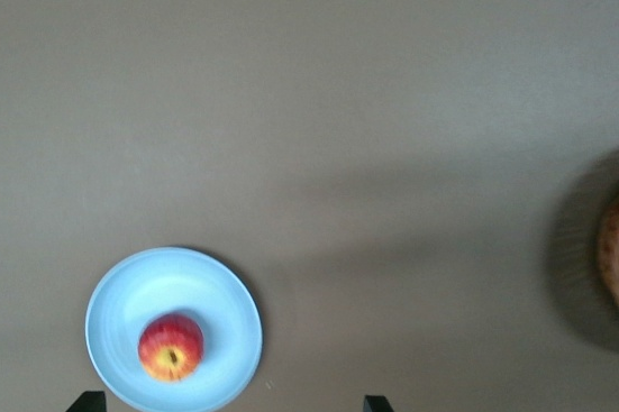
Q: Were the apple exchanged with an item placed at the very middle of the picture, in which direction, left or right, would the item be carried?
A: Left
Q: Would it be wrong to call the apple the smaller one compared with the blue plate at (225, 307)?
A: No
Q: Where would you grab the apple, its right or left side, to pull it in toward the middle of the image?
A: Right
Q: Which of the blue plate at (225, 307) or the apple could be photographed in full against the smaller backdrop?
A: The apple
